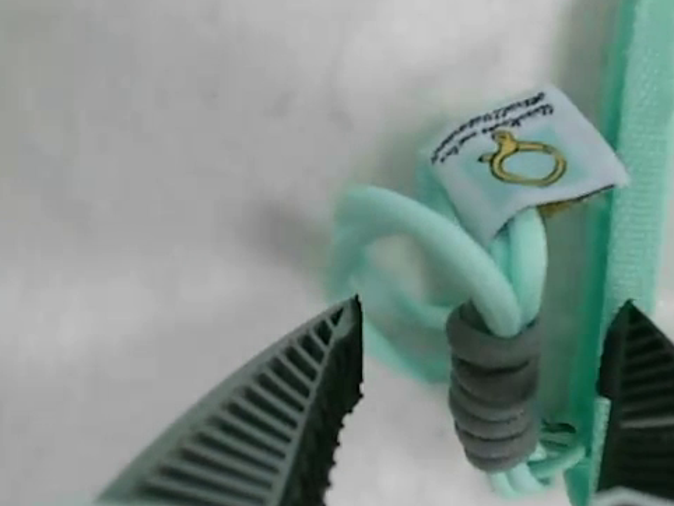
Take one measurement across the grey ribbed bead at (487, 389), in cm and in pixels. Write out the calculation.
Physical size ≈ 1.4 cm
Edge pixels: (449, 389), (537, 389)
Size in pixels = 537 - 449 = 88 px
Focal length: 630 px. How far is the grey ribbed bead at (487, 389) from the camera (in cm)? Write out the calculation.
Depth = focal length · physical size / size in pixels = 630 · 1.4 / 88 = 10.0 cm
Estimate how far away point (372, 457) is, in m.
0.142
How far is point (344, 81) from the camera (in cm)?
11.8
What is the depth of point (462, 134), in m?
0.108
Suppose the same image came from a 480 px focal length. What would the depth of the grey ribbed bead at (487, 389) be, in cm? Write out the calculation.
Depth = focal length · physical size / size in pixels = 480 · 1.4 / 88 = 7.6 cm
